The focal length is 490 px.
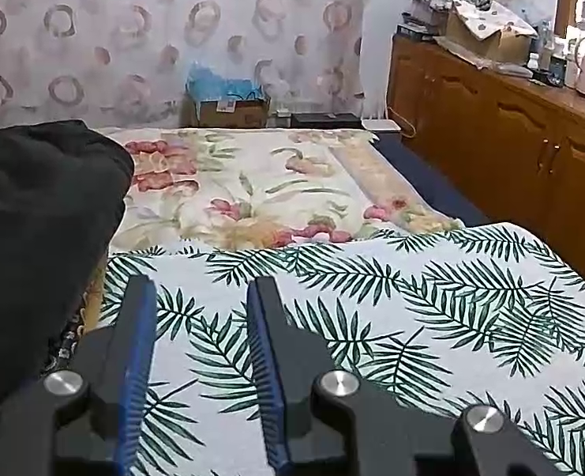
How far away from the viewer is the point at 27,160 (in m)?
0.331

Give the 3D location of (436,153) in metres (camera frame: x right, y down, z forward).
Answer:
(0.668, -0.364, 2.130)

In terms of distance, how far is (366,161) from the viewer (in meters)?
1.447

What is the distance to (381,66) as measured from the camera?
7.734ft

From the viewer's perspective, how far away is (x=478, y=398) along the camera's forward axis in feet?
1.172

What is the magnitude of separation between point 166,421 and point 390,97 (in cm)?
236.7

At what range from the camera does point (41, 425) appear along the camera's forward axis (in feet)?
0.210

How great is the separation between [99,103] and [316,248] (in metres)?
1.818

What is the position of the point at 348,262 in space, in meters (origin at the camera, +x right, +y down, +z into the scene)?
(0.058, 0.026, 0.503)

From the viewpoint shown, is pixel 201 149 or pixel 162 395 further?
pixel 201 149

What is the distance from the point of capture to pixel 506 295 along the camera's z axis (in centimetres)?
47.4

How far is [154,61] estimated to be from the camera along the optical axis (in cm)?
197.8

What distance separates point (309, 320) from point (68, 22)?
1.912 meters

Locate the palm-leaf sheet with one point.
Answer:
(405,335)

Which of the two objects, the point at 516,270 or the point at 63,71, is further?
the point at 63,71

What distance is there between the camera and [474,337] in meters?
0.419

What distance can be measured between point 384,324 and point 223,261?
0.170 metres

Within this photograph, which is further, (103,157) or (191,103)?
(191,103)
